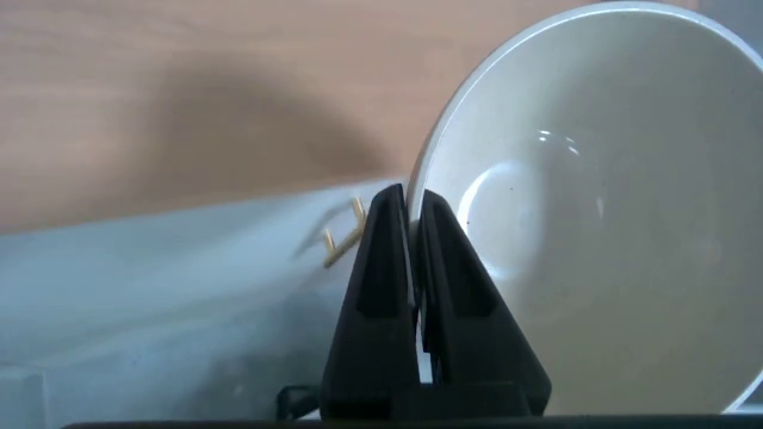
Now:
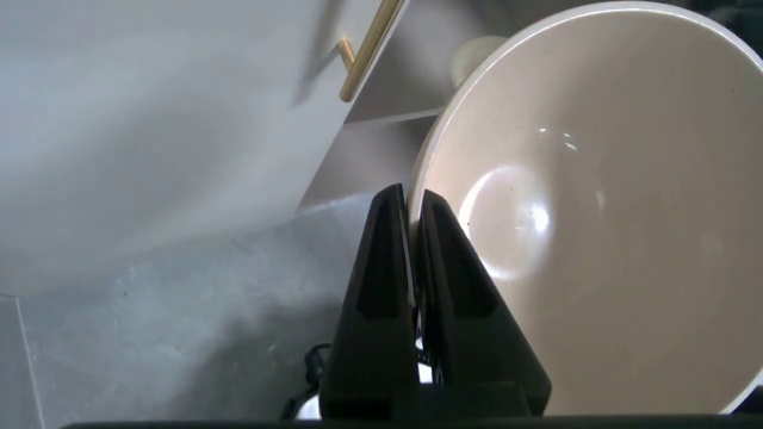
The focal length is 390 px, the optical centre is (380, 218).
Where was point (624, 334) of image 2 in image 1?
out of view
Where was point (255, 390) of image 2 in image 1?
out of view
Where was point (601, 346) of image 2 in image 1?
out of view
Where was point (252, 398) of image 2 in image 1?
out of view
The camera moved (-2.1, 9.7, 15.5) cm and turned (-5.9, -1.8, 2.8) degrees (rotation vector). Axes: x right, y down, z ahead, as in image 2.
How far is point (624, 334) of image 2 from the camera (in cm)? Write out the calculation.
Same point in image 1: out of view, so can't triangulate
Depth ≈ 17.1 cm
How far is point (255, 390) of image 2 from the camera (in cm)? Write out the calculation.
Same point in image 1: out of view, so can't triangulate
Depth ≈ 70.6 cm
